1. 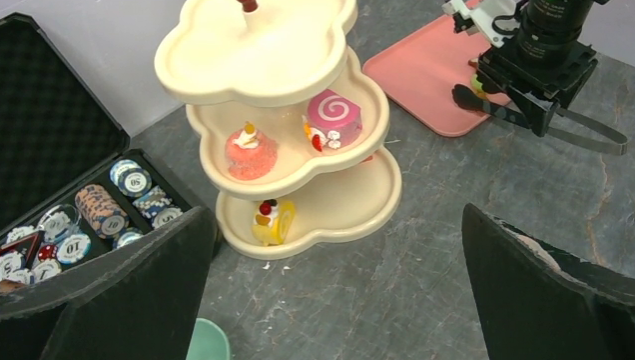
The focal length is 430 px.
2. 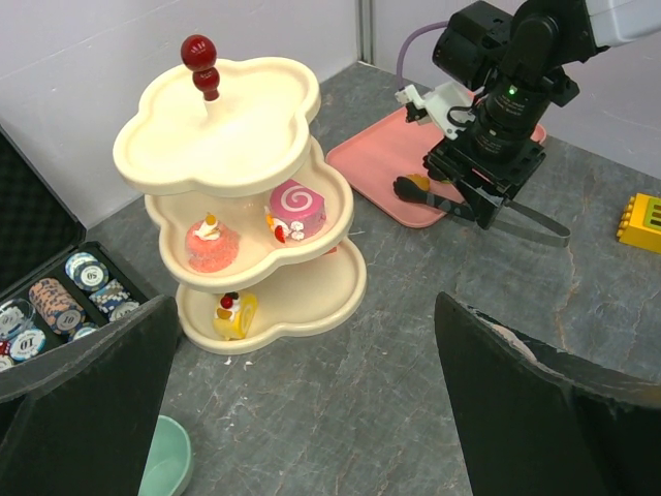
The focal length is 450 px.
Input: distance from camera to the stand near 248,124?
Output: About 16.3 inches.
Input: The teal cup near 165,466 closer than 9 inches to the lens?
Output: No.
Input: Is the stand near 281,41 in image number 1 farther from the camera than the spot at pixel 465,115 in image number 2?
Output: No.
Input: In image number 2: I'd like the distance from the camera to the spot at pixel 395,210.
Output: About 25.5 inches.
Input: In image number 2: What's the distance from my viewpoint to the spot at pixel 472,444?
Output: About 4.6 inches.
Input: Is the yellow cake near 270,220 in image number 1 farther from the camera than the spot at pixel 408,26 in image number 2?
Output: No.
